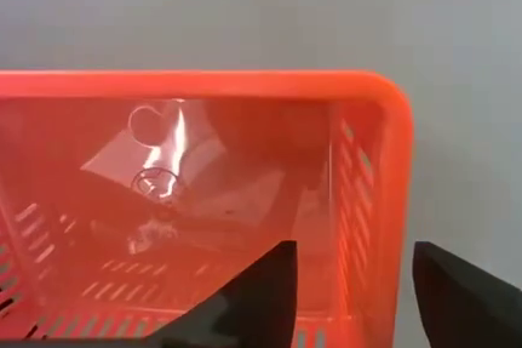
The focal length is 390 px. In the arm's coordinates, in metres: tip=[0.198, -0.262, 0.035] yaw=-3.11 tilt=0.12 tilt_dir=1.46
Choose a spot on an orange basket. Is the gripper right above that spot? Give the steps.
Orange basket: at (125, 180)
Where the gripper would land: (356, 257)
Offset right in the image ≈ -0.091 m
Offset up in the image ≈ -0.001 m
Image right, in the arm's axes = (cos(yaw), sin(yaw)) = (cos(-3.11), sin(-3.11)) = (-1.000, -0.032)
Image up, in the arm's axes = (-sin(yaw), cos(yaw)) = (0.032, -1.000)
Move = offset right · image right + offset up · image up = -0.091 · (-1.000, -0.032) + (-0.001) · (0.032, -1.000) = (0.091, 0.004) m
Goal = tip + move = (0.198, -0.262) + (0.091, 0.004) = (0.289, -0.258) m
Distance to move = √(0.091² + 0.004²) = 0.091 m
Lined up (within 0.02 m)? 0.091 ≥ 0.02, so no
